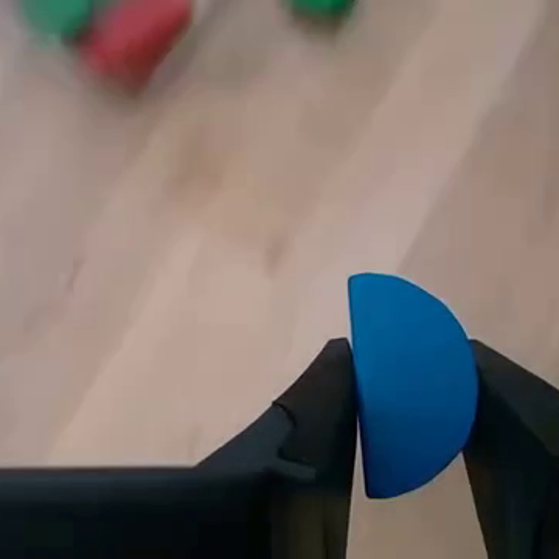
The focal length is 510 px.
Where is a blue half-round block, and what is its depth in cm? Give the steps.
Pixel: (413, 356)
Edge pixels: (408, 282), (425, 483)
Size in the image = √((425 - 408)² + (483 - 282)²) = 202 px
True size ≈ 3.4 cm
Distance from the camera = focal length · true size / size in the image = 510 · 3.4 / 202 = 8.6 cm
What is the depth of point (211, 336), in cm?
22.3
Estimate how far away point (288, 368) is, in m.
0.216
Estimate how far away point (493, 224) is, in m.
0.220
